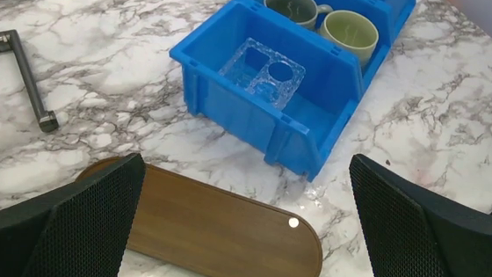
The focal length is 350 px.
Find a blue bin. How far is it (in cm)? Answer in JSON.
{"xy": [297, 135], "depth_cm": 41.1}
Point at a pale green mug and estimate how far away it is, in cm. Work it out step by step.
Pixel: (348, 29)
Opposite edges: (328, 14), (373, 49)
Apparent size = sqrt((373 - 328)**2 + (49 - 14)**2) = 57 px
Actual size ~ 9.7 cm
Depth = focal length * actual size / apparent size = 350 * 9.7 / 57 = 59.6 cm
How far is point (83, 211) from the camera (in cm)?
10.0
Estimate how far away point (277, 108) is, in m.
0.455
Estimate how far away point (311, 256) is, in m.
0.408
